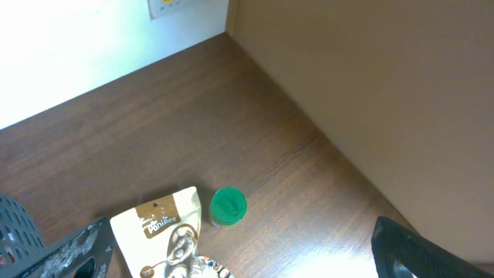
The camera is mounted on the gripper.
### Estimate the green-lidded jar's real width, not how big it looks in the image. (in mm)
Somewhere near 65 millimetres.

